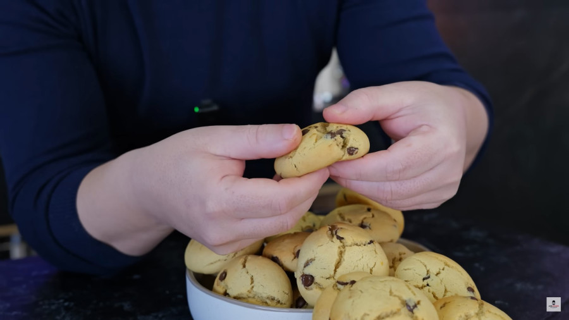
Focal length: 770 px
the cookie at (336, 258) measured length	6 cm
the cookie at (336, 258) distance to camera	55 cm
